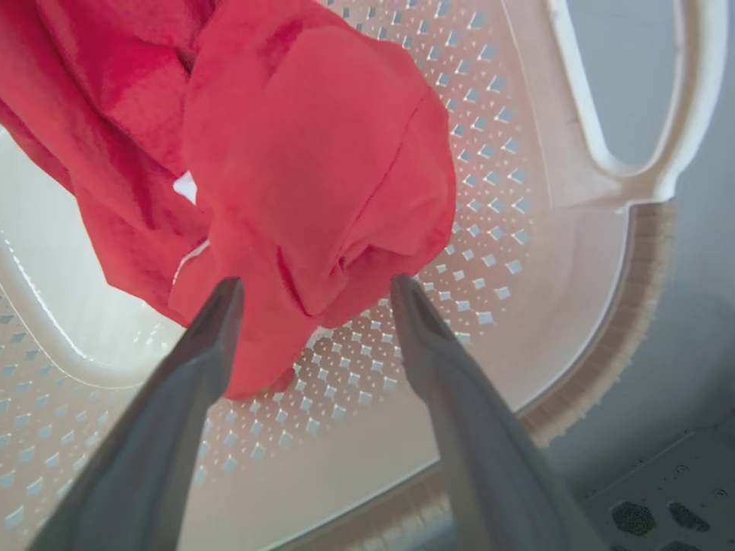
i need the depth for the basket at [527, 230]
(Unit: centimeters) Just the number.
18.3

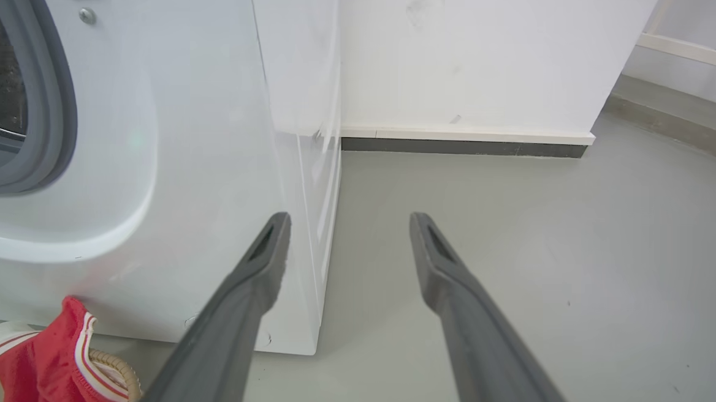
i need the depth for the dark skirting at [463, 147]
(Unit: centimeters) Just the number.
86.5

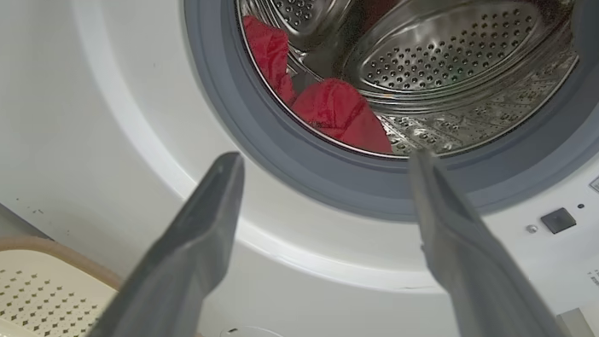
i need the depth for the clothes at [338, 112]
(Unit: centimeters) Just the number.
54.4

